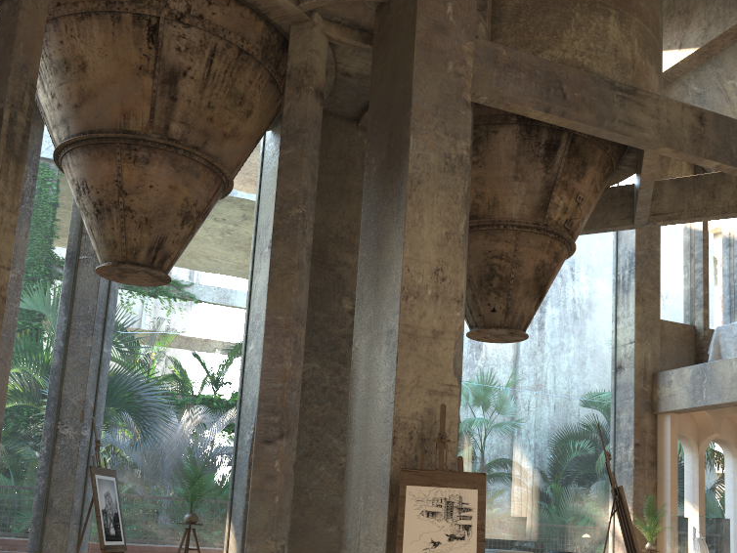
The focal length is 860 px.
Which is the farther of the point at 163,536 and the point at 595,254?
the point at 595,254

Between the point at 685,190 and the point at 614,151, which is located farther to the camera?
the point at 685,190

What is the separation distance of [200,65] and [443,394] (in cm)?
438

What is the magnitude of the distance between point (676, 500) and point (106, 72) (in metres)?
11.1

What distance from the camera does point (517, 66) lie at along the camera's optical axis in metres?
9.79

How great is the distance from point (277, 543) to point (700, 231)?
37.0 ft

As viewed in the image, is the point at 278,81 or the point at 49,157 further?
the point at 49,157

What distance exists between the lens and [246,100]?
9.75m

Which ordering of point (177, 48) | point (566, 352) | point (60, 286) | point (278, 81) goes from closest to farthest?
point (177, 48), point (278, 81), point (60, 286), point (566, 352)

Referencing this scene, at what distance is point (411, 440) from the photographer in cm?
725

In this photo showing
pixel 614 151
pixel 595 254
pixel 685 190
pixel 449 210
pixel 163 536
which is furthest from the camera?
pixel 595 254

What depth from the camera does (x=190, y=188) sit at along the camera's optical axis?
9.54 meters

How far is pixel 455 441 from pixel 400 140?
2.84 metres

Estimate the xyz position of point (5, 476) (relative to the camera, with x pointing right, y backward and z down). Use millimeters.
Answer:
(-17357, -40409, 9531)

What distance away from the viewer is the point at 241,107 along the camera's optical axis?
9732 mm

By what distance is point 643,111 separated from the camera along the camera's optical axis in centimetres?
1038

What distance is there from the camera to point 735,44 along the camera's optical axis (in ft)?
48.5

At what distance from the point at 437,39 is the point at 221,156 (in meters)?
2.82

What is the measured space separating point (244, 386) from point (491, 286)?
347 cm

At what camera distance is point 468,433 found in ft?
173

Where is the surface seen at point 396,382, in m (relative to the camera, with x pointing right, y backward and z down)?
(0.24, -7.32, 0.91)

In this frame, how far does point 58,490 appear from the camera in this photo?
1120cm

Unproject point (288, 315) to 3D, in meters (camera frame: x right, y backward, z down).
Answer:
(-0.80, -8.63, 0.39)
